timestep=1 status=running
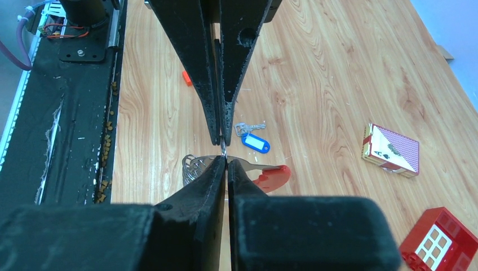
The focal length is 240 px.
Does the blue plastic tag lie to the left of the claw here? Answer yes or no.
no

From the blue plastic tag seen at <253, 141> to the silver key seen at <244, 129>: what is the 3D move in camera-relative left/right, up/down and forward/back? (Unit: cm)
left 1.3 centimetres, then up 1.9 centimetres, then forward 0.9 centimetres

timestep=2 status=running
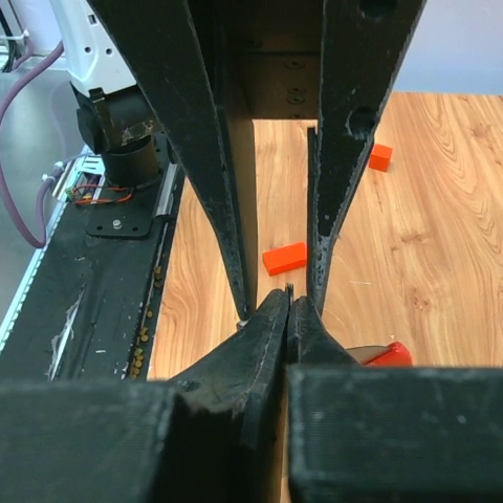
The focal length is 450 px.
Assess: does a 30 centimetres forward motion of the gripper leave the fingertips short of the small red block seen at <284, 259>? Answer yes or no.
no

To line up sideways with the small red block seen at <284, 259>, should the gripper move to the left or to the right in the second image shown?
left

